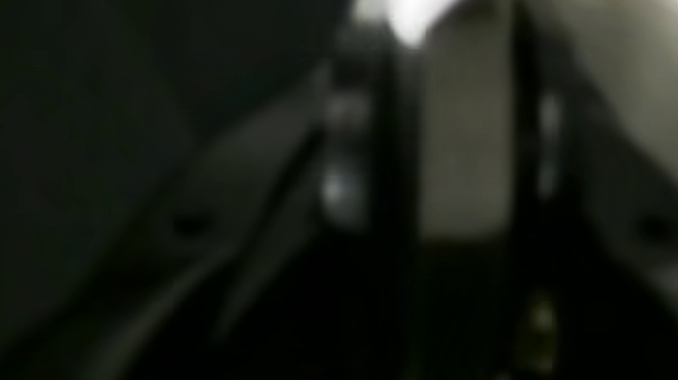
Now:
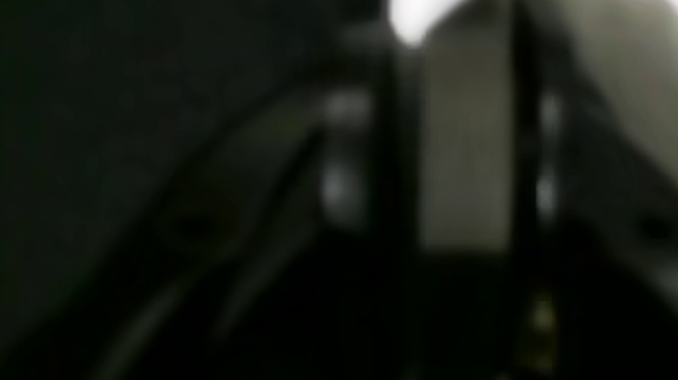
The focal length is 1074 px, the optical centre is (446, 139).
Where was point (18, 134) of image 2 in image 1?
out of view
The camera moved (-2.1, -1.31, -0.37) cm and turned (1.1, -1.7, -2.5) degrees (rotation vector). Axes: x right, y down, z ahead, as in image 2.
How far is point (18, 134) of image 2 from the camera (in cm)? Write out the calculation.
In image 1: out of view, so can't triangulate
Estimated depth: about 29.5 cm
